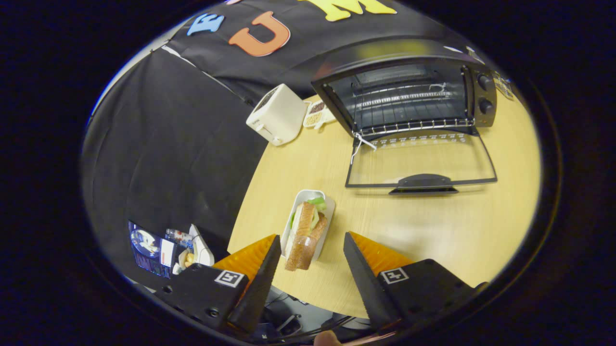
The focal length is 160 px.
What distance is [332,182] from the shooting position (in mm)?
340

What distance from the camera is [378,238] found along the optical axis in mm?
223

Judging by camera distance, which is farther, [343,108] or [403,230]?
[343,108]

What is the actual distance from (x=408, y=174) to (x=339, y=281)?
24.9 centimetres

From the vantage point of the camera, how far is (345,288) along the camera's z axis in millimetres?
197

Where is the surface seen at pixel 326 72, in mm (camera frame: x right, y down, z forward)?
(22, -201, 200)

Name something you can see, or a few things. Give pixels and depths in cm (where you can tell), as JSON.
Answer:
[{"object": "small dish", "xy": [315, 114], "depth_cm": 50.4}, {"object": "sandwich", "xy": [305, 235], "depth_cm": 17.8}, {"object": "white toaster", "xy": [278, 114], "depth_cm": 43.3}, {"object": "worktop", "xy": [433, 226], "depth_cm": 18.0}, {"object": "toaster oven", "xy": [408, 96]}]

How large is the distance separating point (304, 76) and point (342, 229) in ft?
2.528

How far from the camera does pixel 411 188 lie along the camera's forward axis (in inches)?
8.02

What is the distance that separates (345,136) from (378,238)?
301 millimetres

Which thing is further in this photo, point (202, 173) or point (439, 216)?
point (202, 173)

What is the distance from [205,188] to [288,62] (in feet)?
2.915

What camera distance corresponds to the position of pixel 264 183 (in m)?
0.483

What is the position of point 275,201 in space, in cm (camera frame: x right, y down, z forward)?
(-10.0, 6.9, 41.0)

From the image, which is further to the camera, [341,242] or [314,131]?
[314,131]

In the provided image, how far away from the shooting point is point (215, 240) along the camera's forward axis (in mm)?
785

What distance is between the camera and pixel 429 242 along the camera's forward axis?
0.171 metres

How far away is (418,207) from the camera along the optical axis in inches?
8.31
